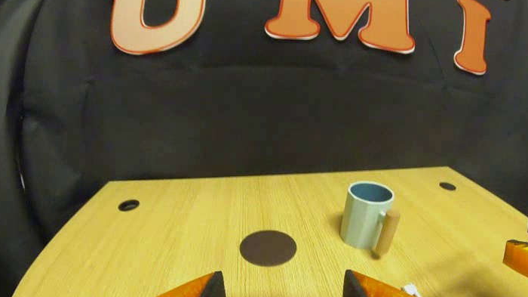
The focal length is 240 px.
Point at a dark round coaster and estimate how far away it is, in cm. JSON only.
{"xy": [267, 247], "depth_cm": 36.5}
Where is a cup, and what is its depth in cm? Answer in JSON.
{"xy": [365, 215], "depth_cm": 33.0}
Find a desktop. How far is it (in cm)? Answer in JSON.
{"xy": [164, 238], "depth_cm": 36.7}
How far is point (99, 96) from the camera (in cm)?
42.1
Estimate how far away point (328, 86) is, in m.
0.51
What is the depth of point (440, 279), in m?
0.28
